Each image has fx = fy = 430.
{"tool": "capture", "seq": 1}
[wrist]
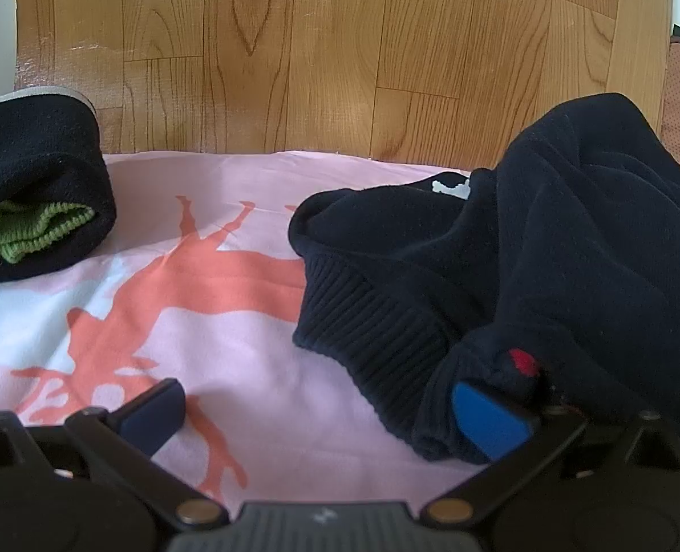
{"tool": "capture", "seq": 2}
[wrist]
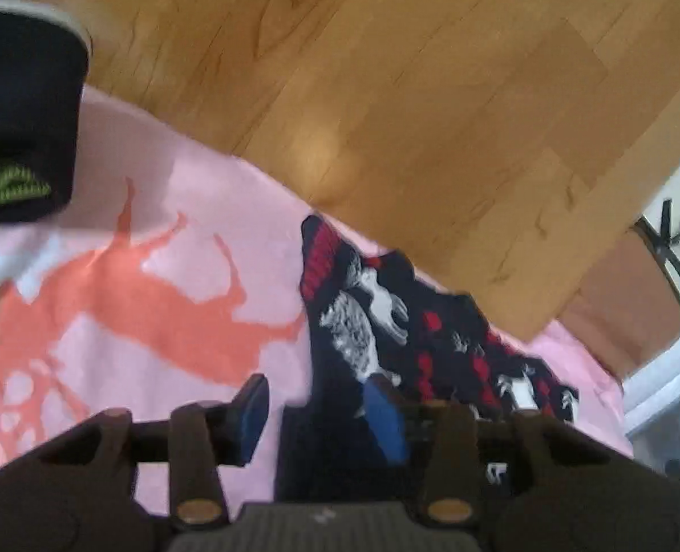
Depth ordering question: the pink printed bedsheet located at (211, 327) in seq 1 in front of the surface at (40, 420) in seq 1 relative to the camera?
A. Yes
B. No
B
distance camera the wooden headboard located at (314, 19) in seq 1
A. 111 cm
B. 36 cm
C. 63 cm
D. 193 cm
B
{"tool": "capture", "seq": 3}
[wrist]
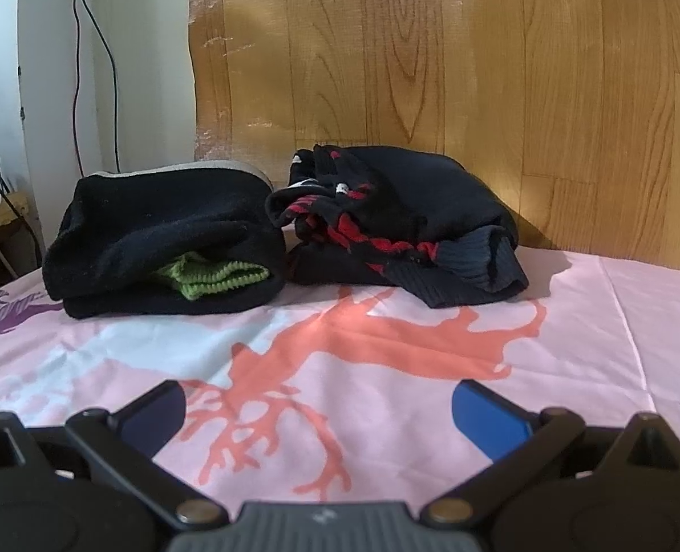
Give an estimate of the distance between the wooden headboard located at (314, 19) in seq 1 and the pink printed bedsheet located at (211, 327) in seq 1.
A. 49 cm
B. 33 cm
B
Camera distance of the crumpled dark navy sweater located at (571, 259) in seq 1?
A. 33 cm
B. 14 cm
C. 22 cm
B
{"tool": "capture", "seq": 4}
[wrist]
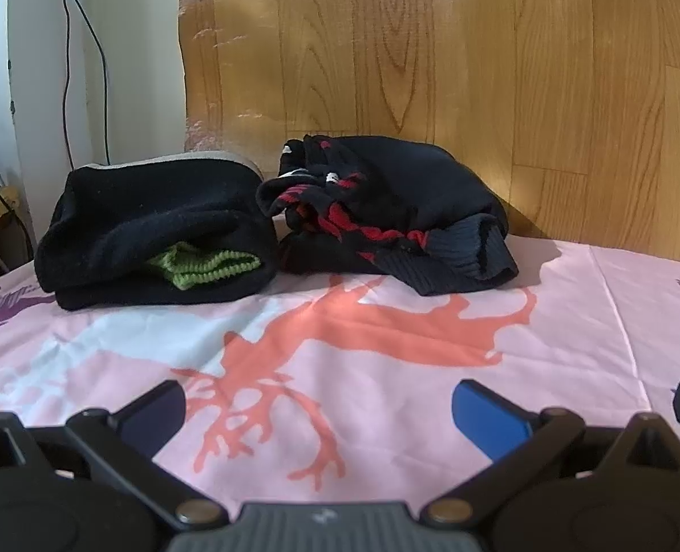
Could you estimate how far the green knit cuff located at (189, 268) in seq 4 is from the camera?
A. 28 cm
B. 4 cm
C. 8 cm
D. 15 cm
A
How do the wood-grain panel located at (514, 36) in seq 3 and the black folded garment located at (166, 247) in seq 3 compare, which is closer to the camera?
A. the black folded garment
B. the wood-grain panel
A
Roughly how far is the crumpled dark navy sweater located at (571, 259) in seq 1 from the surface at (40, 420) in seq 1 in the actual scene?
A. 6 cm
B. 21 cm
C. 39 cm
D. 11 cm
B
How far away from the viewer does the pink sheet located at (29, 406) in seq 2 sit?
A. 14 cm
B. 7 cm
A
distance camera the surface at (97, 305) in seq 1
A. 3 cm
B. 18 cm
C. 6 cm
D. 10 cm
B
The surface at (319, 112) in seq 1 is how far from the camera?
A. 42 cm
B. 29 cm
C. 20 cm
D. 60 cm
A
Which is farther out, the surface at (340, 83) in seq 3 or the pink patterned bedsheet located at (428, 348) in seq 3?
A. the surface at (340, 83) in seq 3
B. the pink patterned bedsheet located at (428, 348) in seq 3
A
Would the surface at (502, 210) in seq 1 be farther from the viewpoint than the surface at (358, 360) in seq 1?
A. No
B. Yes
B
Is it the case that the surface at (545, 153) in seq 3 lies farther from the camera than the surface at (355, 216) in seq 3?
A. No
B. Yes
B
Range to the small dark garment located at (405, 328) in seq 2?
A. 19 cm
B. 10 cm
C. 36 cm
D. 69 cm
C
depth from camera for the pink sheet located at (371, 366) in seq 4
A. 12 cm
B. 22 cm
B
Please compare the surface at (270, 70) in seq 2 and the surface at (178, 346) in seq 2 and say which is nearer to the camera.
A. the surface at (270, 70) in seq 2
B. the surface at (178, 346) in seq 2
B
